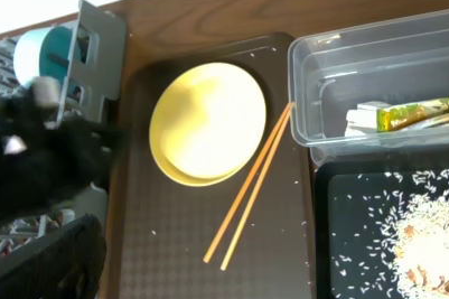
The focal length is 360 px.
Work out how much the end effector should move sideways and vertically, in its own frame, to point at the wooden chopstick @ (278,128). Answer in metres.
left: 0.003 and down: 0.156

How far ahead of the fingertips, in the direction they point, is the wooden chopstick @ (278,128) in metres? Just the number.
0.382

